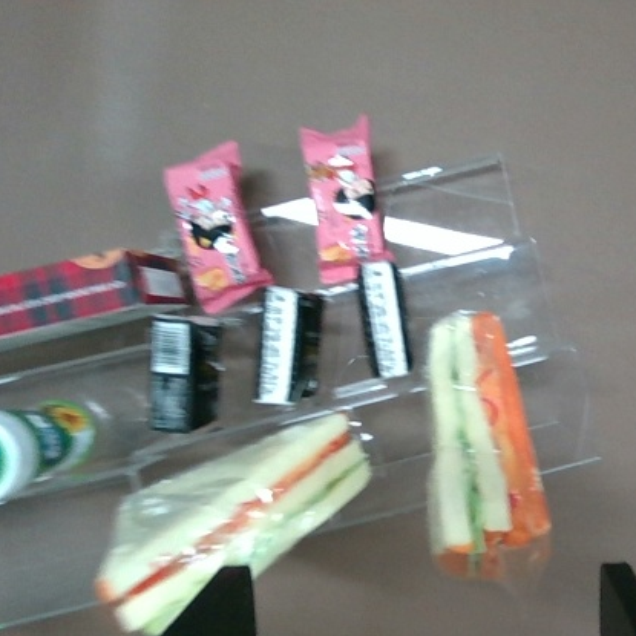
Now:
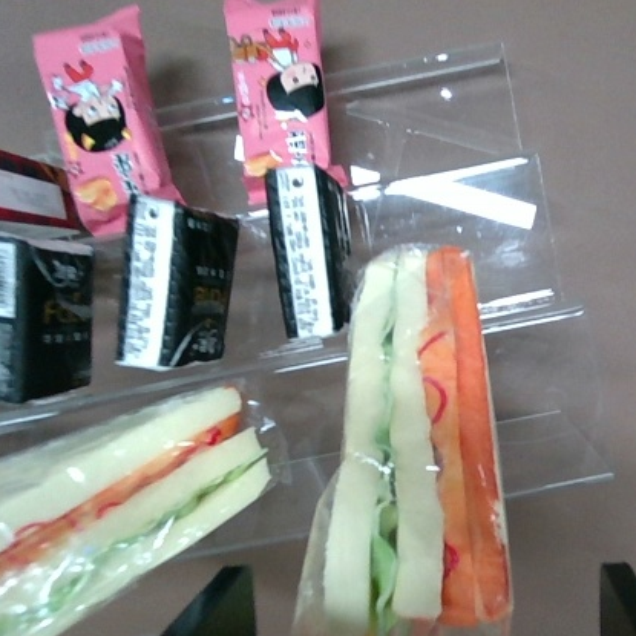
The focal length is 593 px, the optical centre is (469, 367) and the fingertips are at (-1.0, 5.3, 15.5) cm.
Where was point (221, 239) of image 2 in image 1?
[317, 311]
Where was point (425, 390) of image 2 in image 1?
[483, 405]
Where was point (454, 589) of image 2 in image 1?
[517, 516]
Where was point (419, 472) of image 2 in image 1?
[487, 454]
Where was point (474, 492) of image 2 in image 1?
[521, 463]
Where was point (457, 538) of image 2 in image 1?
[515, 490]
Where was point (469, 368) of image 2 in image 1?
[509, 391]
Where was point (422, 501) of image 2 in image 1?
[492, 470]
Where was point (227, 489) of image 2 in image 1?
[345, 481]
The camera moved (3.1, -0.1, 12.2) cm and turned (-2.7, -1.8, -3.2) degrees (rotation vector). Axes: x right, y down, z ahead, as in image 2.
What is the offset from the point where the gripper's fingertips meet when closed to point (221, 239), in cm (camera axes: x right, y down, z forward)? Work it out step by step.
Match in image 1: (317, 311)
Lens distortion: small
Without the rotation = (317, 311) rotated by (2.7, 1.8, 3.2) degrees = (340, 275)
Shift in x = 340 - 221 = 119 px
Pixels from centre = 340 - 469 = -129 px
Depth = (focal length * move right - pixels from centre * move ahead) / shift = (593 * 3.1 - (-129) * 12.2) / 119 = (1838.3 - (-1573.8)) / 119 = 3412.1 / 119 = 28.7 cm
Right of the camera = (x - centre x) * depth / focal length = (221 - 469) * 28.7 / 593 = -12.0 cm
Down from the camera = (y - centre y) * depth / focal length = (239 - 367) * 28.7 / 593 = -6.2 cm
From the fingertips = (right, down, depth) - fingertips = (-12.0, -6.2, 28.7) - (-1.0, 5.3, 15.5) = (-11.0, -11.5, 13.2) cm
Between the fingers? no
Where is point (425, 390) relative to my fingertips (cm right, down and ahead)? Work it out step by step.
Match in image 1: (483, 405)
Lens distortion: small
Without the rotation = (483, 405) rotated by (2.7, 1.8, 3.2) degrees = (500, 378)
Shift in x = 500 - 425 = 75 px
Pixels from centre = 500 - 469 = 31 px
Depth = (focal length * move right - pixels from centre * move ahead) / shift = (593 * 3.1 - 31 * 12.2) / 75 = (1838.3 - 378.2) / 75 = 1460.1 / 75 = 19.5 cm
Right of the camera = (x - centre x) * depth / focal length = (425 - 469) * 19.5 / 593 = -1.4 cm
Down from the camera = (y - centre y) * depth / focal length = (390 - 367) * 19.5 / 593 = 0.8 cm
From the fingertips = (right, down, depth) - fingertips = (-1.4, 0.8, 19.5) - (-1.0, 5.3, 15.5) = (-0.4, -4.5, 4.0) cm
Between the fingers? no
